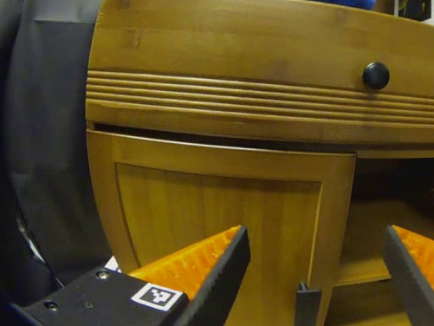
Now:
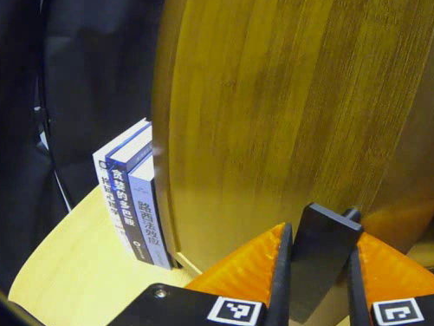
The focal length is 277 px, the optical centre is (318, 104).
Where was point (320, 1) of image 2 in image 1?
hidden
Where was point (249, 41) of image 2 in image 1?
hidden
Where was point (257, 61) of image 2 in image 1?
hidden
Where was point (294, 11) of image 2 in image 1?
hidden
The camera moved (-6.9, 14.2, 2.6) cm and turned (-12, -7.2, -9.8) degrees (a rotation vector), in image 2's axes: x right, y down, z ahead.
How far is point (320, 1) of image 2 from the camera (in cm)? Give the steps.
In image 1: hidden, so can't triangulate
Depth: about 13.0 cm
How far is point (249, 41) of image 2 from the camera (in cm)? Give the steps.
In image 1: hidden, so can't triangulate
Depth: about 16.3 cm
